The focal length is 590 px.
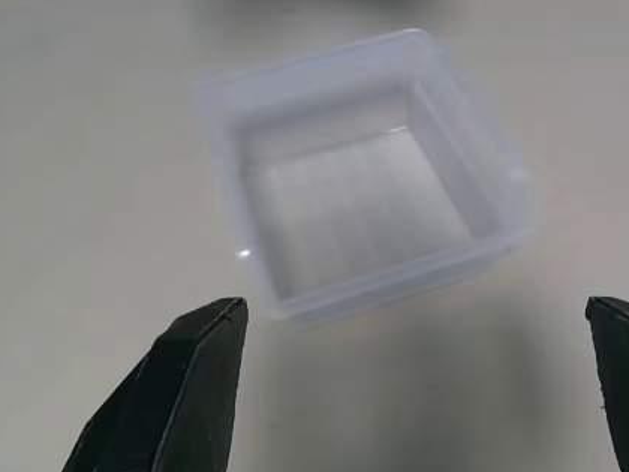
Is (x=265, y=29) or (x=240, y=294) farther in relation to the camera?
(x=265, y=29)

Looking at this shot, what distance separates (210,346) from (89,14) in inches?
13.29

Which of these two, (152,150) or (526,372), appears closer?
(526,372)

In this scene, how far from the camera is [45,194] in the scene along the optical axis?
0.274 meters

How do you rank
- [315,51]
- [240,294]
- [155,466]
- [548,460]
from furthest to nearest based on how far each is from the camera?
[315,51] → [240,294] → [548,460] → [155,466]

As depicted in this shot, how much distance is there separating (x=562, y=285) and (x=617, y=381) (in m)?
0.108

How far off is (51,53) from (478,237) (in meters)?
0.267

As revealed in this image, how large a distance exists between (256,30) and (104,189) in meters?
0.134

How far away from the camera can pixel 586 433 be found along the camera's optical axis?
0.171 m

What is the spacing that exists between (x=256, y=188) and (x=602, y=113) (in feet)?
0.525

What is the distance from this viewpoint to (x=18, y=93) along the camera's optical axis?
329mm

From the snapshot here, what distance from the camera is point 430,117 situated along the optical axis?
26.8cm

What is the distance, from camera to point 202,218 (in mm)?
252

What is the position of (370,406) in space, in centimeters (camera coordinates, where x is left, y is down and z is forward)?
(-1.8, 5.5, 18.7)

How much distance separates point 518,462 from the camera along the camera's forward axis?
0.552ft

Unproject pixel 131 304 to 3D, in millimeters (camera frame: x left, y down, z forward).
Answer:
(68, 26, 227)

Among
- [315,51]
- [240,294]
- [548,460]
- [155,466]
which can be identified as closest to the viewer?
[155,466]

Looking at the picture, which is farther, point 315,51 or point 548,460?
point 315,51

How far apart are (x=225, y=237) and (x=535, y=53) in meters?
0.184

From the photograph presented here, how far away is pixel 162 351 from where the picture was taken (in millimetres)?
96

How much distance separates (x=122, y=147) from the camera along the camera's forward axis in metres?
0.289

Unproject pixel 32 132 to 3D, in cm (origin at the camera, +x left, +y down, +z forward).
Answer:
(13.7, -5.0, 30.5)

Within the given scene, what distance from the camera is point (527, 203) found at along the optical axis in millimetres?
224
